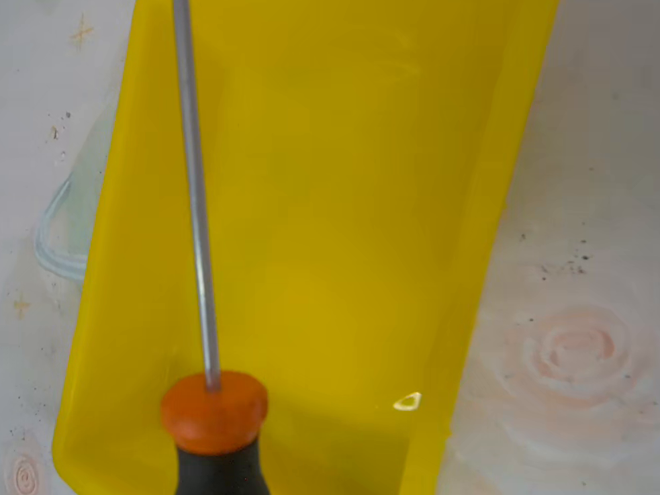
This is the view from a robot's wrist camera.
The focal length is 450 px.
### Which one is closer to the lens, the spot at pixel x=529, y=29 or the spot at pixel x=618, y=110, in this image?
The spot at pixel x=529, y=29 is closer to the camera.

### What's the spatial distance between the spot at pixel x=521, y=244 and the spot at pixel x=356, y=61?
Approximately 110mm.

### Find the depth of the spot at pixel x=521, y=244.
It's roughly 209mm from the lens.

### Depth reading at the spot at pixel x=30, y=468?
311mm from the camera.

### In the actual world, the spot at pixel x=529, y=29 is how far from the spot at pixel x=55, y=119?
Around 338mm, point to point.

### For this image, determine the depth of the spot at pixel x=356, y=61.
234mm from the camera.

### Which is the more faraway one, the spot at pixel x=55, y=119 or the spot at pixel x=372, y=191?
The spot at pixel x=55, y=119, I'd say.

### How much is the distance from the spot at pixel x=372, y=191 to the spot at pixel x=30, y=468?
Looks like 330mm.

